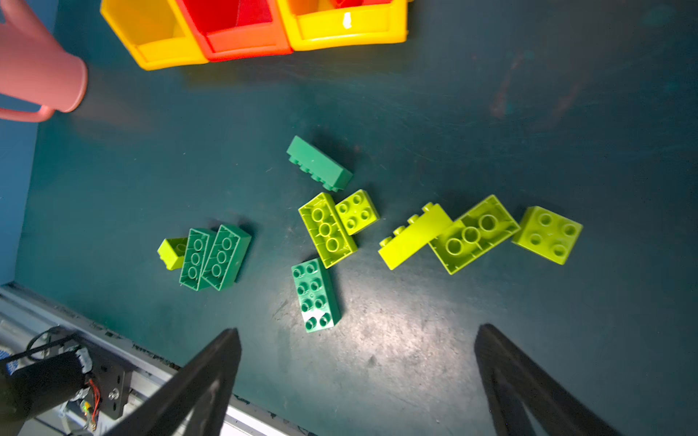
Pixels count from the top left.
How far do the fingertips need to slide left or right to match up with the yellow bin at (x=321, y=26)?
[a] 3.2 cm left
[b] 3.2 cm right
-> a
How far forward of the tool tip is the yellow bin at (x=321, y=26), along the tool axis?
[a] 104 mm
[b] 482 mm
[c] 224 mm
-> c
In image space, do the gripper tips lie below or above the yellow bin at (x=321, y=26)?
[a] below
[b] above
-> a
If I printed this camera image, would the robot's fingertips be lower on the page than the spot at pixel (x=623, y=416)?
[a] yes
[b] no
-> b
